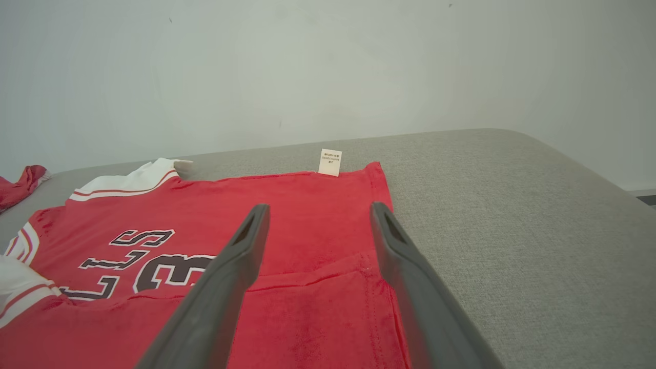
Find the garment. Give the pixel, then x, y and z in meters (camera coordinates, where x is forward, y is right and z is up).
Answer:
(287,205), at (0.283, -0.046, -0.001)

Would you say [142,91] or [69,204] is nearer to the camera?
[69,204]

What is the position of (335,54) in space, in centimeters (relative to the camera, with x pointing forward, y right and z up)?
(53.1, 1.5, 31.9)

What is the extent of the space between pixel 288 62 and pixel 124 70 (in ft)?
1.300

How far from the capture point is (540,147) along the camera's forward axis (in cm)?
37.9

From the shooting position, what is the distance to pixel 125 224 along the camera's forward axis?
0.285 meters

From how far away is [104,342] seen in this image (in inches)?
7.15

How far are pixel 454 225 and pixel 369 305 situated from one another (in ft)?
0.394

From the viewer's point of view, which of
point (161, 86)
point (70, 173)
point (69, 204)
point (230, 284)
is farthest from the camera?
point (161, 86)

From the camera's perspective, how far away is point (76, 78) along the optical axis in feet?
1.917

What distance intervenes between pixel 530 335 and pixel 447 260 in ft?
0.230

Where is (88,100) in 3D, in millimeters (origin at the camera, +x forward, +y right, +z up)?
(611, -610, 265)

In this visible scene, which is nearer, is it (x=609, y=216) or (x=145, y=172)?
(x=609, y=216)

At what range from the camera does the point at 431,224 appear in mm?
239

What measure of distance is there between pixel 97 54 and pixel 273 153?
532 millimetres

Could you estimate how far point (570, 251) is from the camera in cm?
19.9

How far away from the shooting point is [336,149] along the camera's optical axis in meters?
0.414

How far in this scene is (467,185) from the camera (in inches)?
11.27
